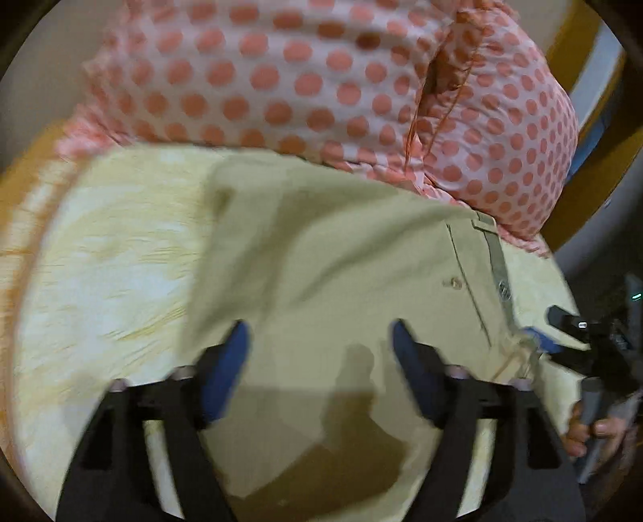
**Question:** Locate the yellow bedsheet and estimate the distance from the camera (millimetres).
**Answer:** (112, 249), 134mm

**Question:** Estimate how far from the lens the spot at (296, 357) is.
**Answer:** Around 134mm

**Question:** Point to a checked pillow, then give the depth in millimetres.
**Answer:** Not in the image

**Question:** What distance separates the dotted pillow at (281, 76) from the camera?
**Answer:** Around 194mm

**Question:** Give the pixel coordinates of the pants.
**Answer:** (330, 257)

